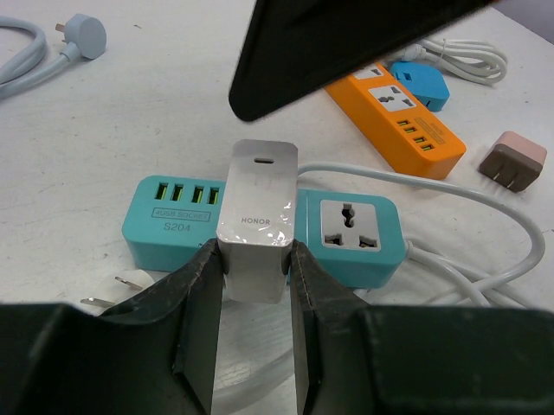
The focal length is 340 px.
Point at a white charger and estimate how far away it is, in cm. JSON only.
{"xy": [254, 233], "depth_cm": 12.4}
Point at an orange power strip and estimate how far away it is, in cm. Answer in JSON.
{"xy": [418, 146], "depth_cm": 27.0}
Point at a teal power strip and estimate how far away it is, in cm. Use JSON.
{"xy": [171, 216], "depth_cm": 19.4}
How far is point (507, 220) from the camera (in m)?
0.277
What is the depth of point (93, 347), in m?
0.031
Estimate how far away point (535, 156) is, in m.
0.290
